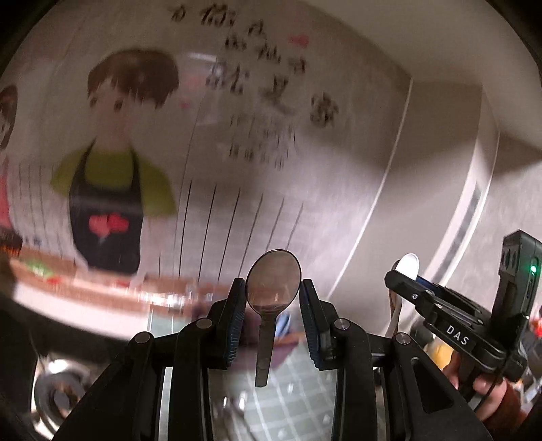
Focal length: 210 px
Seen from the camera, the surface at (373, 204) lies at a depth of 0.442 metres.
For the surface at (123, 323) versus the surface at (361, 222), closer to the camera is the surface at (123, 323).
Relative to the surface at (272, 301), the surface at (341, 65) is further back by 0.161 metres.
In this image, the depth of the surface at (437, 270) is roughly 0.321 metres.
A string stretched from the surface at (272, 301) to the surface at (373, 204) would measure 0.416 metres.
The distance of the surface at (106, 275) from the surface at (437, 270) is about 0.680 metres.
